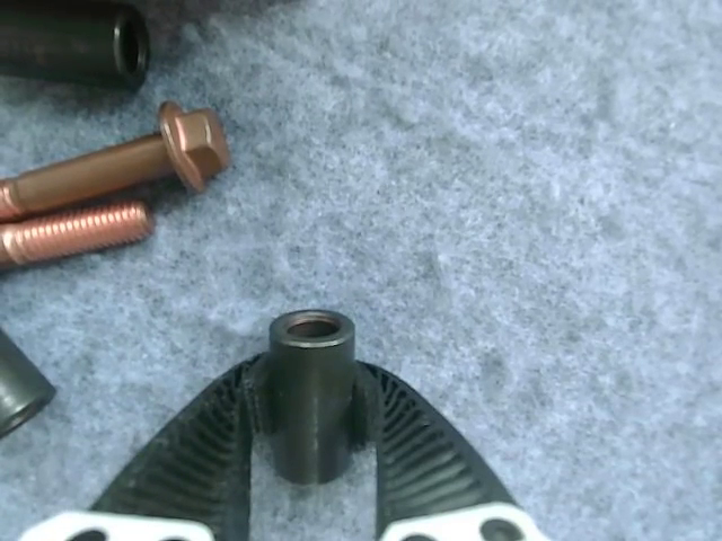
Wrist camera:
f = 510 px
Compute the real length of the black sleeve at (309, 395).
37 mm
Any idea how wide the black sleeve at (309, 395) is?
21 mm
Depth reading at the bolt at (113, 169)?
117 mm
